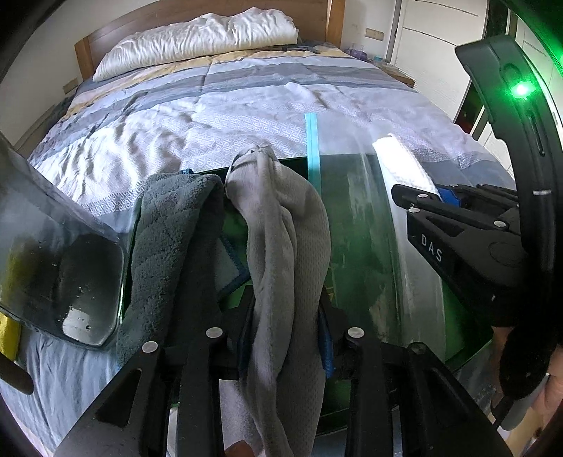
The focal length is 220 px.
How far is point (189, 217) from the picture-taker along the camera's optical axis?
13.0cm

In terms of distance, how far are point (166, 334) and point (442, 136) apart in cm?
51.5

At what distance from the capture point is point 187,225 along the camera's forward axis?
0.13 m

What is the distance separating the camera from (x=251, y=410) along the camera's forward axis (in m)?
0.07

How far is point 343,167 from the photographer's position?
0.20 meters

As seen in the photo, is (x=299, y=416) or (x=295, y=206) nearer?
(x=299, y=416)

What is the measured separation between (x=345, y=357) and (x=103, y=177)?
37.4cm

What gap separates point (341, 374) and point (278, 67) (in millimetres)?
740

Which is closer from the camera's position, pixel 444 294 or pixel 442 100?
pixel 444 294

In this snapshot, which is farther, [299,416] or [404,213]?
[404,213]

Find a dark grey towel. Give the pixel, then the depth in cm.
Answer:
[165,239], 12.0 cm

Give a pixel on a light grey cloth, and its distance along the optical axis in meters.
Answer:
(282, 246), 0.101 meters

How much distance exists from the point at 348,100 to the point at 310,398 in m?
0.48

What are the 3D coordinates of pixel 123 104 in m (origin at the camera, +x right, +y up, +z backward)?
(-0.499, 0.417, -0.445)

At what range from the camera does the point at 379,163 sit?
0.20 metres

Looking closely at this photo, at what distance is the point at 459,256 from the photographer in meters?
0.07

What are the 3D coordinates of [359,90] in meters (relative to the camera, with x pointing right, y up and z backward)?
(0.187, 0.357, -0.419)

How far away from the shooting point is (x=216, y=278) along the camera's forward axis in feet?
0.53

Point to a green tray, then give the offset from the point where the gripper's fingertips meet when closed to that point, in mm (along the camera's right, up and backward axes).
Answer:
[355,225], offset (60, 45, -41)

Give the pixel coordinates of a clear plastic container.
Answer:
[60, 267]

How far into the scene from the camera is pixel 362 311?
14.4cm
